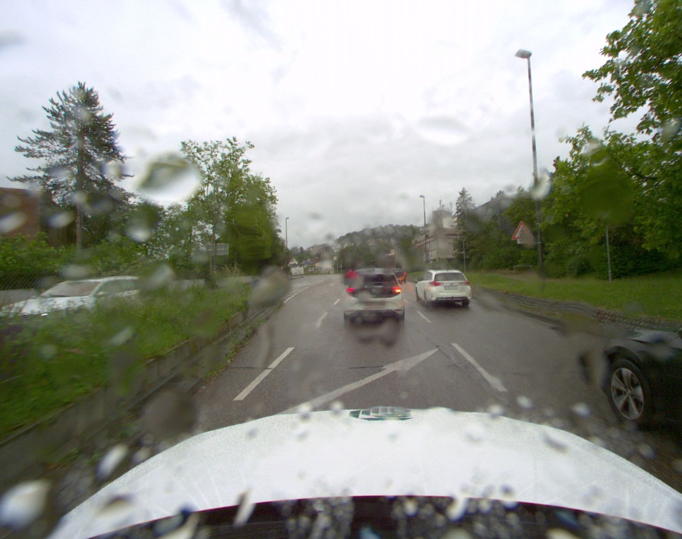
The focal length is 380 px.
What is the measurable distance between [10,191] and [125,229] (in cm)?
1333

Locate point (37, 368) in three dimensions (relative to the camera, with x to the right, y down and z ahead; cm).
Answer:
(-251, 82, 342)

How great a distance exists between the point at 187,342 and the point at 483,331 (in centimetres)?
628

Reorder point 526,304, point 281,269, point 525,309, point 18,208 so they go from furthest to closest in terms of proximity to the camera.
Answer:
point 281,269 > point 18,208 > point 526,304 > point 525,309

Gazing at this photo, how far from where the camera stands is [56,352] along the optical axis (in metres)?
3.83

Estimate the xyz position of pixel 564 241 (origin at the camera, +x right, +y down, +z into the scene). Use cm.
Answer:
(1881, -233, 3006)

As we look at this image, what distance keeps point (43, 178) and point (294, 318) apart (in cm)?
3446

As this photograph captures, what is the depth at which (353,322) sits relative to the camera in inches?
414

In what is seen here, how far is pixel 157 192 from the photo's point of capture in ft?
152

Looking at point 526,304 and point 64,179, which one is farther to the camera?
point 64,179

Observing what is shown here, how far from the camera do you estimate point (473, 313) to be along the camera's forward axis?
39.6 feet

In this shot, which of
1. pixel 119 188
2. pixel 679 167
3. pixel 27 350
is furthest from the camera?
pixel 119 188

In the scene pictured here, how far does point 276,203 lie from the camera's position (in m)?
50.1

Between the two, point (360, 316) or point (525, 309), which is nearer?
point (360, 316)

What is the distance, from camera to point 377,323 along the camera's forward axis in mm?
10355

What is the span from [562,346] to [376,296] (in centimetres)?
462

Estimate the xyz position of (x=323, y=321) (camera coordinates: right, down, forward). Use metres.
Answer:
(-0.44, 1.49, 11.17)

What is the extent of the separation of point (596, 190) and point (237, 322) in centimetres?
1331

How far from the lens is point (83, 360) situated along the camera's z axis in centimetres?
394

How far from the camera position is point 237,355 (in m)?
6.89

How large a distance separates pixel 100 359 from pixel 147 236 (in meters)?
41.0

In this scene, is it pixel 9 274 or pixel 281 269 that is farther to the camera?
pixel 281 269

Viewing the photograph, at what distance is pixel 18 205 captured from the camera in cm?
3467
